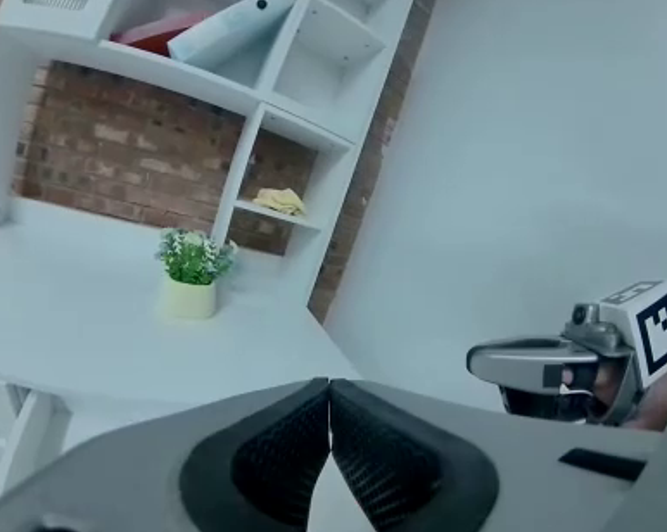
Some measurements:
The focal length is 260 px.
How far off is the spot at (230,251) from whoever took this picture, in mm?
579mm
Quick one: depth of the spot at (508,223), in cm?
61.6cm
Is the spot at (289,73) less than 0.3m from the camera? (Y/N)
N
